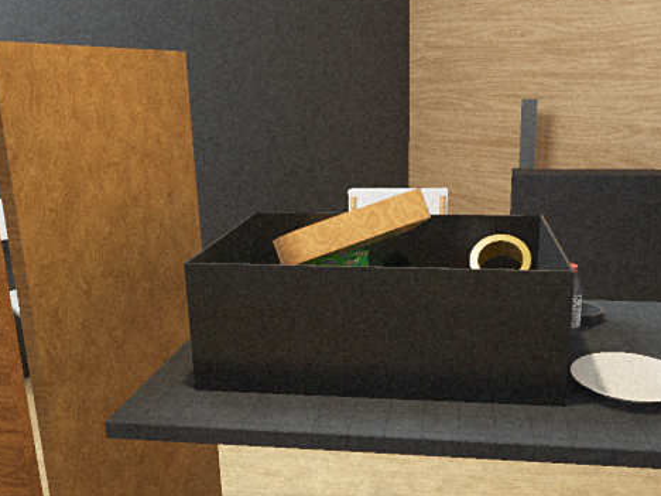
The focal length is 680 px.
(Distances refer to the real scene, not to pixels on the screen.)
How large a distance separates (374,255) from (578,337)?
44.4cm

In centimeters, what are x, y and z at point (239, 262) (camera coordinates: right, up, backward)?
(-17.8, -2.8, -135.2)

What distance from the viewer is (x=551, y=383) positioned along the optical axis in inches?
40.67

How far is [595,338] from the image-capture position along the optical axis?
1296 mm

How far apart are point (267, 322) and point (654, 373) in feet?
2.15

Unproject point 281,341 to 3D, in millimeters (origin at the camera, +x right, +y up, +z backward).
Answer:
(-78, -149, -1095)

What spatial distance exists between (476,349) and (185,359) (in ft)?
1.79

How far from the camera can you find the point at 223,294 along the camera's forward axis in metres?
1.09

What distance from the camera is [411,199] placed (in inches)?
43.65

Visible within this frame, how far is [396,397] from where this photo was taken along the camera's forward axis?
1085 mm

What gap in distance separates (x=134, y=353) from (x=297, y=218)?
0.42 m

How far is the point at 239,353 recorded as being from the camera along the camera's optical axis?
111.4 cm

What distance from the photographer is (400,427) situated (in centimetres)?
100.0

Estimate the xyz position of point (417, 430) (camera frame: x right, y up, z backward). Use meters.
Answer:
(0.127, -0.267, -0.990)

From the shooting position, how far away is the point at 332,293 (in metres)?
1.06

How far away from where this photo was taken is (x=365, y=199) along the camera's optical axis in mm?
2906

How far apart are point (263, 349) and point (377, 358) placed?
18.6cm

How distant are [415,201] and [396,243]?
0.32 meters
